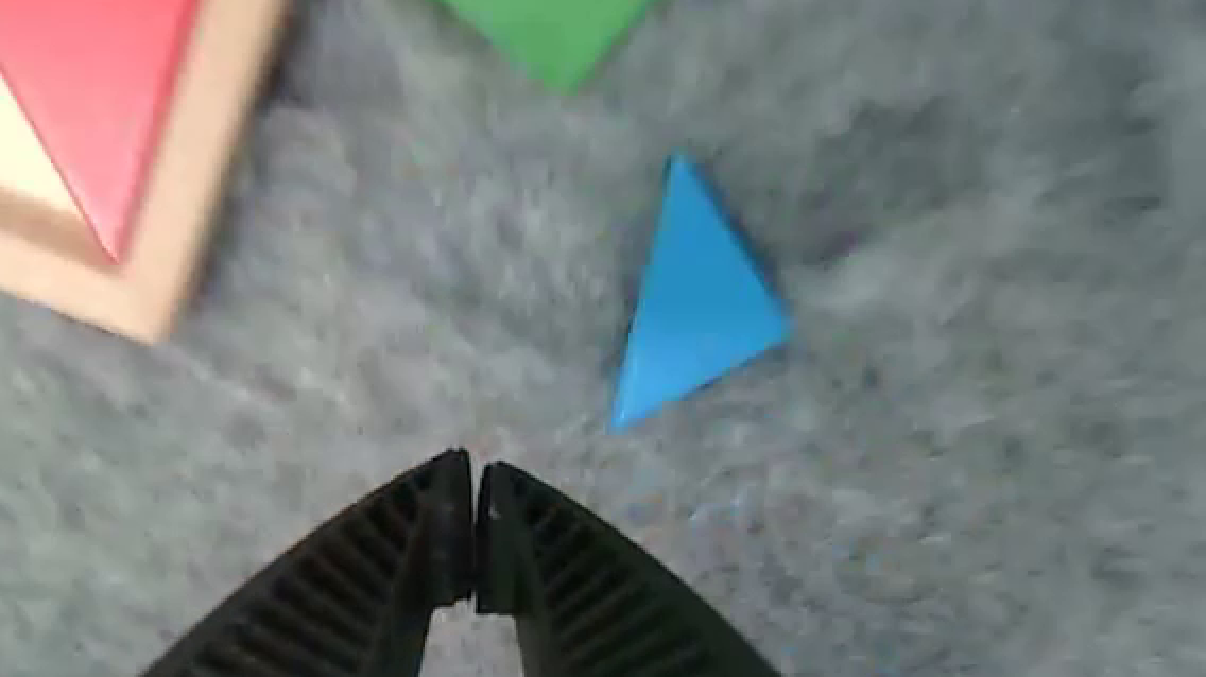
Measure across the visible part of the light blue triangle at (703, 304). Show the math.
True span ≈ 2.4 cm
Opposite edges: (639, 289), (788, 324)
Apparent span = √((788 - 639)² + (324 - 289)²) = 153 px
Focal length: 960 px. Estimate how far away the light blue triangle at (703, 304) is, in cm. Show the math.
Distance = focal length × true span / apparent span = 960 × 2.4 / 153 = 15.1 cm
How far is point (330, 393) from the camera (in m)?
0.170
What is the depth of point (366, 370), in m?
0.168
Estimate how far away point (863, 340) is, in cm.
16.3
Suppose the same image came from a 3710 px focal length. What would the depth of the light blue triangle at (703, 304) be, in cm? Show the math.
Distance = focal length × true span / apparent span = 3710 × 2.4 / 153 = 58.2 cm
